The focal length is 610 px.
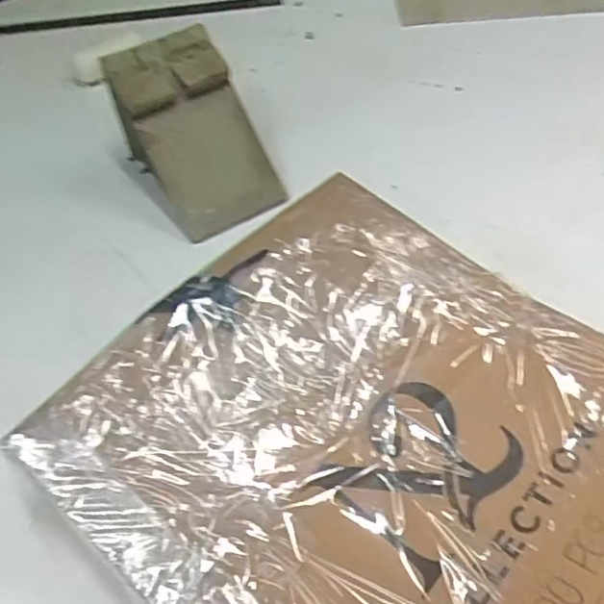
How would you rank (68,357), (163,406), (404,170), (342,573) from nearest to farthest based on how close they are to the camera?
(342,573) < (163,406) < (68,357) < (404,170)

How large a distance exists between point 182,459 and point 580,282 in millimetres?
394

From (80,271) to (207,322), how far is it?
23.2 centimetres

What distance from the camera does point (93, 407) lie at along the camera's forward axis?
1.298 feet

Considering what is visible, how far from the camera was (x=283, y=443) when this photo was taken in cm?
39.9

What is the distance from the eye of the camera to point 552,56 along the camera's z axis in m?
0.755

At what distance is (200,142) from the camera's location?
611 mm

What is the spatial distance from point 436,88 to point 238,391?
1.668 ft

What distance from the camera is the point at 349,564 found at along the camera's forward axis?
35.6cm

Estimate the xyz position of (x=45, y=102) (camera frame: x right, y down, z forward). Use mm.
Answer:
(-337, -263, 805)

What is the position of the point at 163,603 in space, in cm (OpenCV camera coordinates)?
(-7.8, 17.0, 34.5)

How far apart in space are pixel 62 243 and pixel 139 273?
0.313ft

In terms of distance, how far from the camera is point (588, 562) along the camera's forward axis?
0.342 m

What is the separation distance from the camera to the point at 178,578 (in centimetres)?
35.3

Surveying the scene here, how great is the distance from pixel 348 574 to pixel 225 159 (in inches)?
16.37

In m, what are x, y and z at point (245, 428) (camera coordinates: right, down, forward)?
(-0.037, 0.083, 0.402)

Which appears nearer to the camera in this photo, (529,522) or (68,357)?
(529,522)

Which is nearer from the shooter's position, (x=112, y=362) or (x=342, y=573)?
(x=342, y=573)

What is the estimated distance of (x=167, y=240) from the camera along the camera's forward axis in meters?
0.614

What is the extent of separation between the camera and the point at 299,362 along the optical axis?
0.427 metres

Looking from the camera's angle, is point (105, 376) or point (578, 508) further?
point (105, 376)

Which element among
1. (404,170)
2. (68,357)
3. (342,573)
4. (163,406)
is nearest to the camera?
(342,573)
